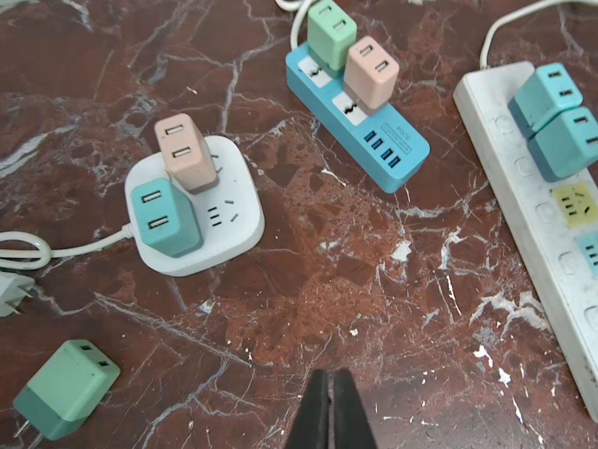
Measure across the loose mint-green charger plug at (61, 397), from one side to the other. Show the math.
Physical size ≈ 4.5 cm
Opposite edges: (35, 374), (86, 418)
Apparent size = √((86 - 35)² + (418 - 374)²) = 67 px
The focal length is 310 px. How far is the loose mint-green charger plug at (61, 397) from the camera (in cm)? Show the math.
Distance = focal length × physical size / apparent size = 310 × 4.5 / 67 = 20.8 cm
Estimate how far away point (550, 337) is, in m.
0.271
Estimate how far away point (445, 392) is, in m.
0.253
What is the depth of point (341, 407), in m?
0.077
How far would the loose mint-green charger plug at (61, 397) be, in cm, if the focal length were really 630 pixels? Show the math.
Distance = focal length × physical size / apparent size = 630 × 4.5 / 67 = 42.3 cm
